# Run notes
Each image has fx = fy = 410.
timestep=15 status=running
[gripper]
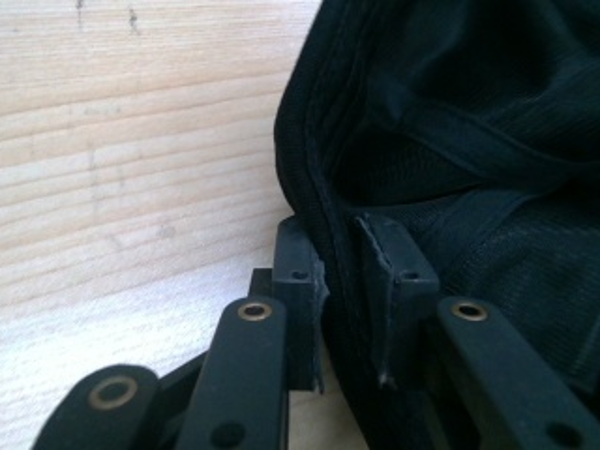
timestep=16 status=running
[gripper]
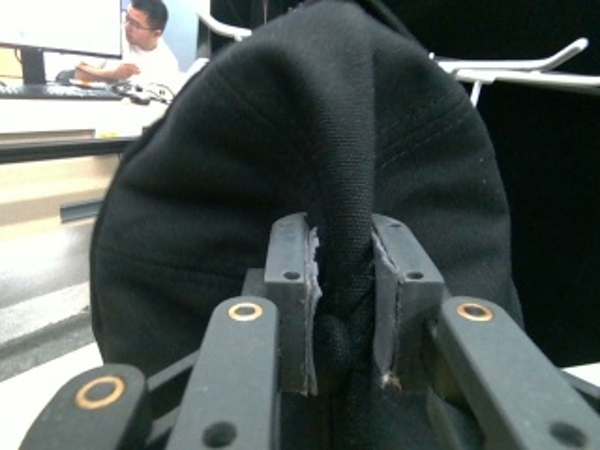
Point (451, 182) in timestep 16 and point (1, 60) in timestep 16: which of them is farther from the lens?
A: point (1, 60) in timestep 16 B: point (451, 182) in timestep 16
A
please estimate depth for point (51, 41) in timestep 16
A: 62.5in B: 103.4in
A
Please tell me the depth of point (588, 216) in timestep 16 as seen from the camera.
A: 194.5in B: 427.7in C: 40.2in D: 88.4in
C
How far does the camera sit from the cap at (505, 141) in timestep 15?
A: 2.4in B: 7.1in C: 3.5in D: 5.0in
D
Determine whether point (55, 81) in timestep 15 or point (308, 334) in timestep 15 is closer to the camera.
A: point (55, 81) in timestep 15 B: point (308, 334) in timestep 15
B
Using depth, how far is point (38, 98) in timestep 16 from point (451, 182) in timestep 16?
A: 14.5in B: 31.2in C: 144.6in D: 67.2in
D
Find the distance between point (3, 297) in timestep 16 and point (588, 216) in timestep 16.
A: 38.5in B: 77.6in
B
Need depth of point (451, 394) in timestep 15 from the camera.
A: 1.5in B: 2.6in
B
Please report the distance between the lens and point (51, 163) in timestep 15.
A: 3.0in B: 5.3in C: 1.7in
B
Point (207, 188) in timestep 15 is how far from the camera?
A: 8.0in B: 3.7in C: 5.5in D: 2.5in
C
